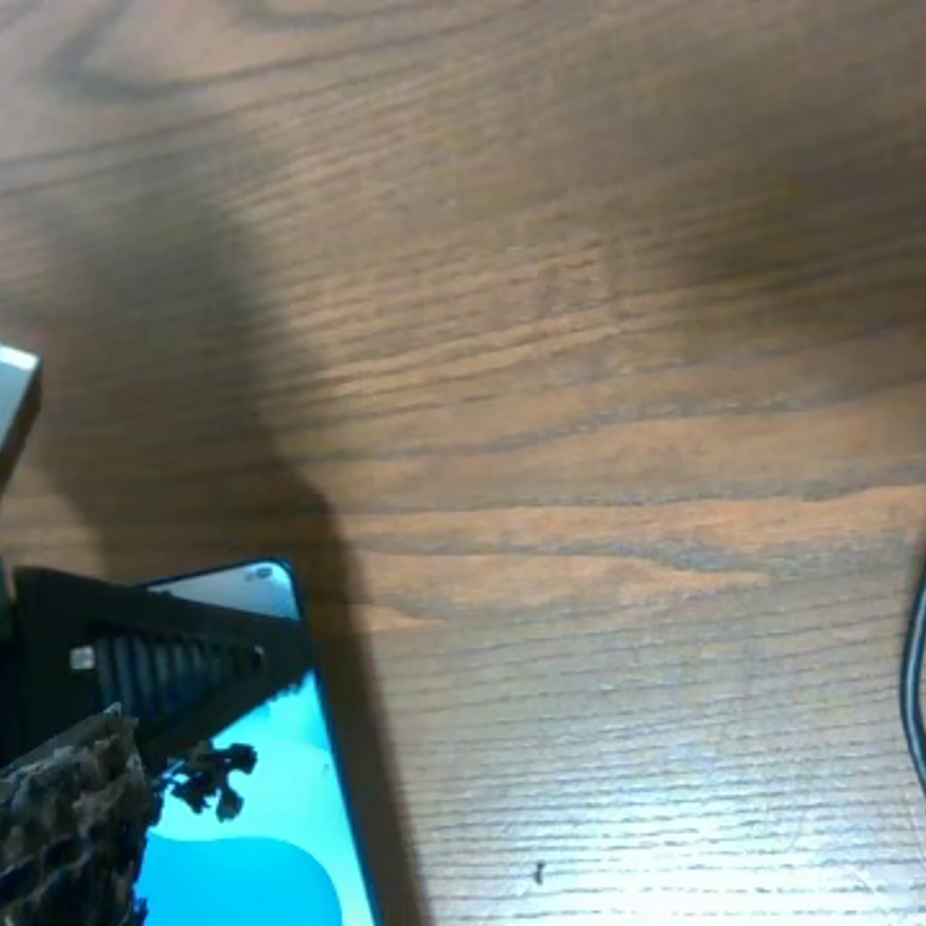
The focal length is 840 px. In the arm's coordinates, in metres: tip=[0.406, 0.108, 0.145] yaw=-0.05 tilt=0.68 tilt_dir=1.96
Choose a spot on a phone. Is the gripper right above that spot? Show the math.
Phone: at (271, 865)
Where the gripper would land: (706, 672)
Gap right in the image ≈ -0.129 m
Gap up in the image ≈ -0.060 m
Image right, in the arm's axes = (cos(yaw), sin(yaw)) = (cos(-0.05), sin(-0.05)) = (0.999, -0.050)
Image up, in the arm's axes = (-sin(yaw), cos(yaw)) = (0.050, 0.999)
Move = gap right · image right + gap up · image up = -0.129 · (0.999, -0.050) + (-0.060) · (0.050, 0.999) = (-0.132, -0.053) m
Goal = tip + move = (0.406, 0.108) + (-0.132, -0.053) = (0.274, 0.055) m
Distance to move = √((-0.132)² + (-0.053)²) = 0.142 m
Lined up (within 0.02 m)? 0.142 ≥ 0.02, so no
